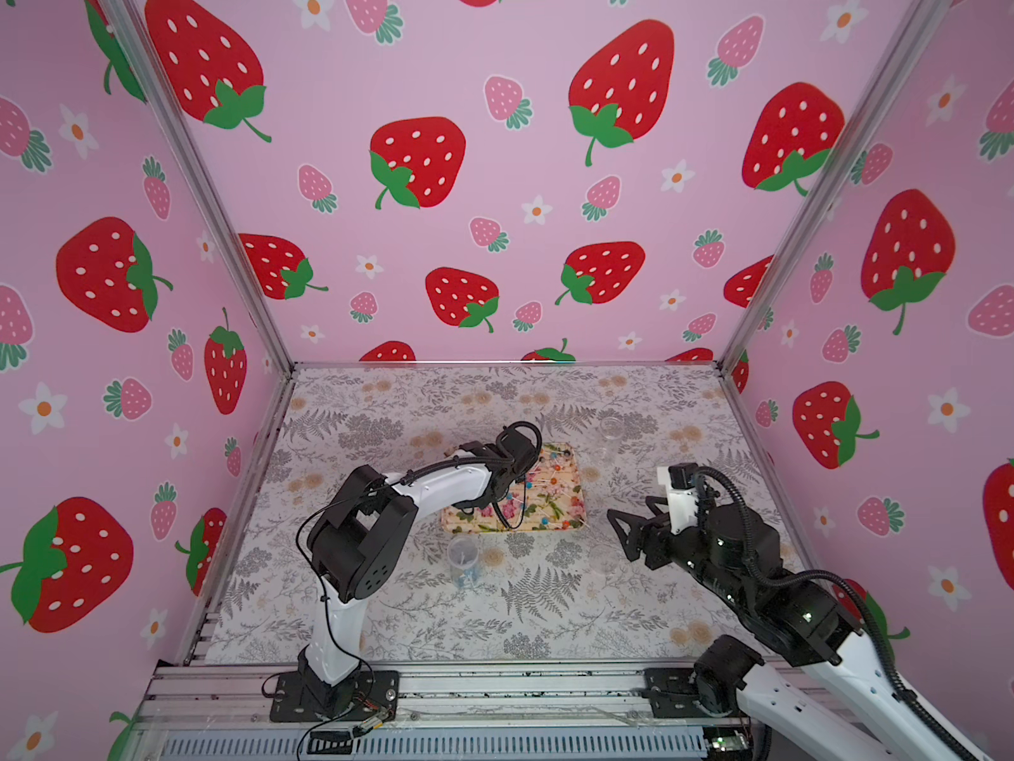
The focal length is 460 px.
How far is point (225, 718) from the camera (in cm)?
73.3
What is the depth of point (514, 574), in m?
0.89
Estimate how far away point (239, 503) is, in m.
1.03
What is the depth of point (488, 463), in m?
0.69
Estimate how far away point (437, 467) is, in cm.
61.3
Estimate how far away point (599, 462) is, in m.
1.05
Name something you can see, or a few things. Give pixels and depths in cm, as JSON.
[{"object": "clear jar blue candies", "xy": [465, 565], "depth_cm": 79.1}, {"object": "aluminium front rail", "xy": [188, 711], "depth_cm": 74.3}]
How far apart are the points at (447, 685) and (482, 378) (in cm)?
70.0
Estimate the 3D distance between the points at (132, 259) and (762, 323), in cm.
130.4
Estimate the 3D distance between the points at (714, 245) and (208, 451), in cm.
119.1
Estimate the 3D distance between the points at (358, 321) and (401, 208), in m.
0.33
